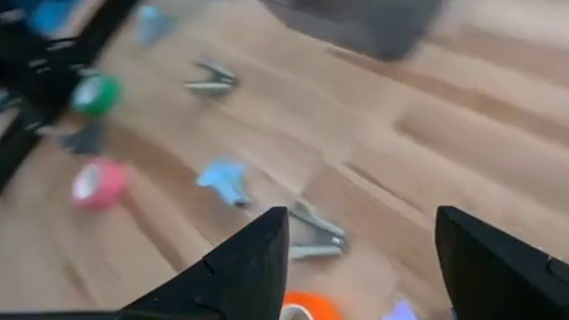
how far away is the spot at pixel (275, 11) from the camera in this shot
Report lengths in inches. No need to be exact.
17 in

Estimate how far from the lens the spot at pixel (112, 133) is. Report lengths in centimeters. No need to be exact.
57 cm

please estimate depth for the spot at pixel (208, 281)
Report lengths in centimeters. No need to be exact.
7 cm

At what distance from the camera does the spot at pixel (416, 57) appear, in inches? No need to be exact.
14 in

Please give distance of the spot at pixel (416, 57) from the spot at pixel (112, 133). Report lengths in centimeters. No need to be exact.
41 cm

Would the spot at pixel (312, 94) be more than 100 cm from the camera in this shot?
no

